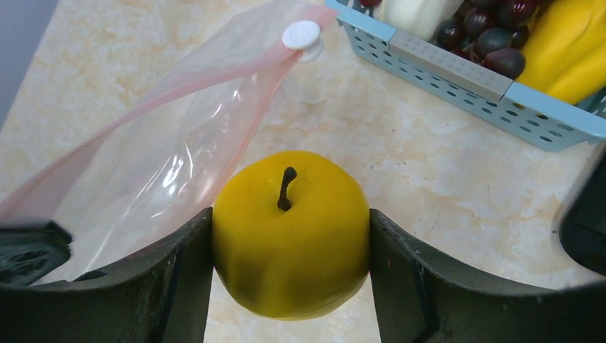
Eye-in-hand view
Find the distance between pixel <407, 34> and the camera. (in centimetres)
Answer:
It's roughly 20 cm from the lens.
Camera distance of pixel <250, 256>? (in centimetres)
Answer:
The camera is 11 cm from pixel <250, 256>.
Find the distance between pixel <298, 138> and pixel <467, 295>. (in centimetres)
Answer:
About 26 cm, straight-line.
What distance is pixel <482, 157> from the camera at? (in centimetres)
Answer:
25 cm or so.
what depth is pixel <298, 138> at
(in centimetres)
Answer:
Around 31 cm.
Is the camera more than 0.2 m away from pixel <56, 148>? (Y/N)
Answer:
Y
